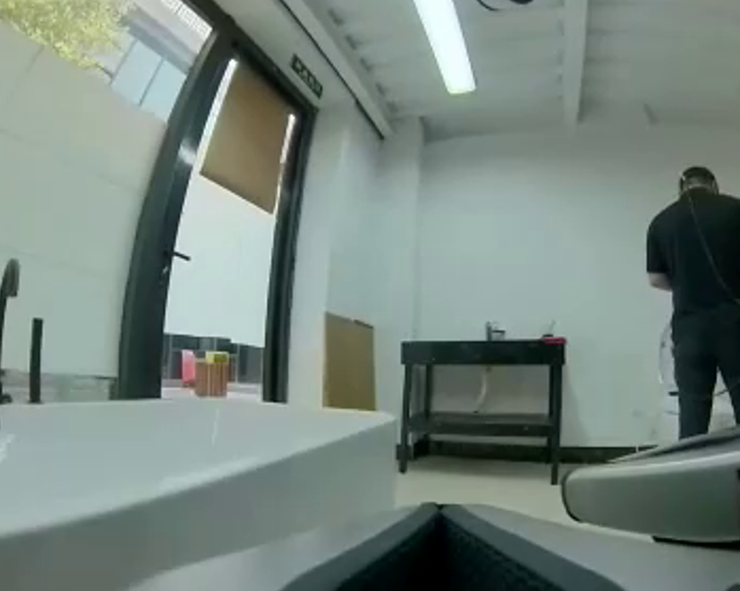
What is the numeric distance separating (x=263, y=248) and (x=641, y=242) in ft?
8.447

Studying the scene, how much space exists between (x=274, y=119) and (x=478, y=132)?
1.672 meters

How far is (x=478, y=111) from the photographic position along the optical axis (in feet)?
8.356

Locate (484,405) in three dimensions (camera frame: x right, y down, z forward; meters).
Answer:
(0.793, 0.772, 2.048)

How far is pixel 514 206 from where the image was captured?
231.1cm

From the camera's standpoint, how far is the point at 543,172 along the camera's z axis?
7.418 ft

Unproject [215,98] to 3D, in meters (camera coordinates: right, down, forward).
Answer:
(-0.884, -1.104, 1.650)

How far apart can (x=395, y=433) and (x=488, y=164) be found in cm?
248.4

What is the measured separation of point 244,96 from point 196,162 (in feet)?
2.017

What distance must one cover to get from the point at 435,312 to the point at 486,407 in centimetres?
81.9

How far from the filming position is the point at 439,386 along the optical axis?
2.259m

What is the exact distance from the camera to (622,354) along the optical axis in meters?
1.721

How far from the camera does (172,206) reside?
144.8 centimetres

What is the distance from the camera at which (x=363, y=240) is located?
2.417 metres

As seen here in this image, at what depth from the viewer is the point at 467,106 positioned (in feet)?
8.288

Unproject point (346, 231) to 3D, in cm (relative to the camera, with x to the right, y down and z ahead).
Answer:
(-16.3, -43.7, 222.9)

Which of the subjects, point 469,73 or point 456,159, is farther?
point 456,159

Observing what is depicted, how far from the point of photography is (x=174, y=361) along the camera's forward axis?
1419 millimetres

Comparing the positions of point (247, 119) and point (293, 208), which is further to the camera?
point (293, 208)

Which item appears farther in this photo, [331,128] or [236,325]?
[331,128]

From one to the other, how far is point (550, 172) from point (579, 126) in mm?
560
